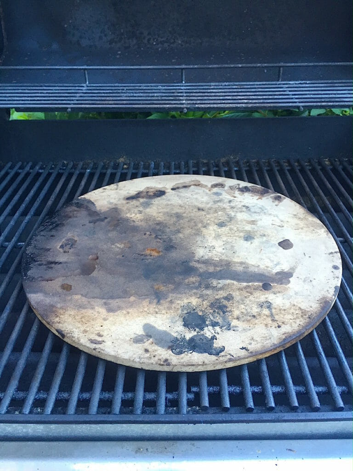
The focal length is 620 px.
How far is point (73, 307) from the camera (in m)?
0.696
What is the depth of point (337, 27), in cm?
98.2
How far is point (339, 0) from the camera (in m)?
0.961
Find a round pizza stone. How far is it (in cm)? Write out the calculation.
Location: (182, 272)
Endpoints: (24, 274), (339, 272)
Span in pixels = √((339 - 24)² + (274 - 272)²) = 315 px
Real span ≈ 37.5 cm
Depth = focal length × real span / span in pixels = 620 × 37.5 / 315 = 73.8 cm
